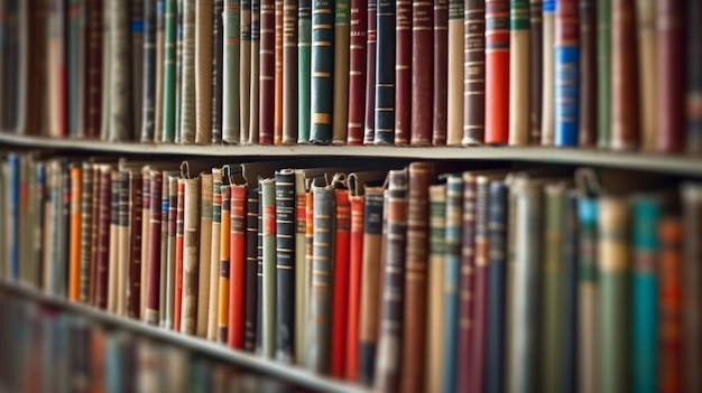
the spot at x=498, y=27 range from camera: 1.25 meters
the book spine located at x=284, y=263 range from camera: 1.40 meters
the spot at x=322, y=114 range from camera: 1.38 meters
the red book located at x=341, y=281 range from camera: 1.35 meters
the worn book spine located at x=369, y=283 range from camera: 1.32 meters
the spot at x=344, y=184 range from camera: 1.37 meters
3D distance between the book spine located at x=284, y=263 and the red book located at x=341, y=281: 0.08 meters
